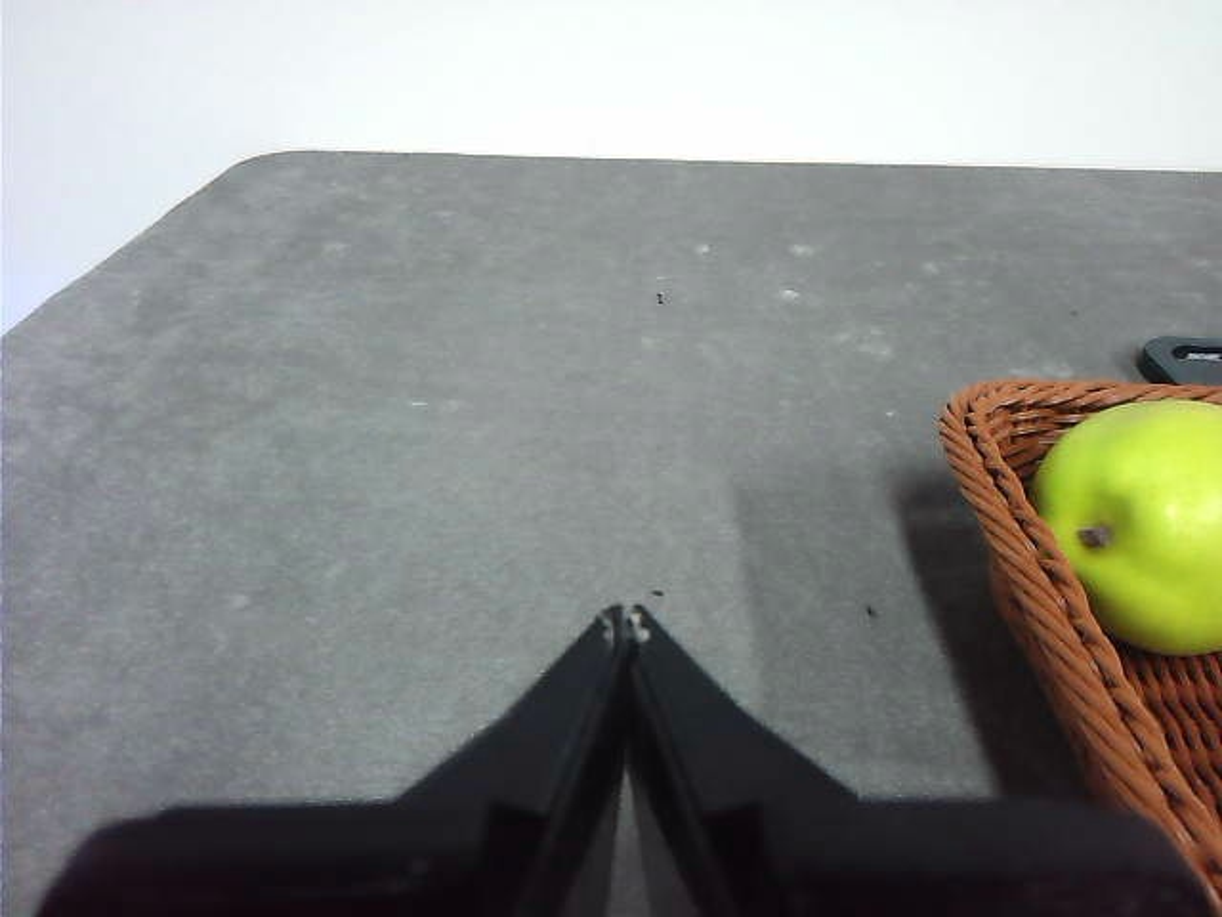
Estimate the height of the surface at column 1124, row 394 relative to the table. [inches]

2.5 inches

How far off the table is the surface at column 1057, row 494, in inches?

2.5 inches

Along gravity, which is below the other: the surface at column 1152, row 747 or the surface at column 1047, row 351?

the surface at column 1047, row 351

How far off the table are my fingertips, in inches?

4.5 inches

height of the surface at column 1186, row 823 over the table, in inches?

2.5 inches

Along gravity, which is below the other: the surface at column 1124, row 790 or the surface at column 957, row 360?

the surface at column 957, row 360

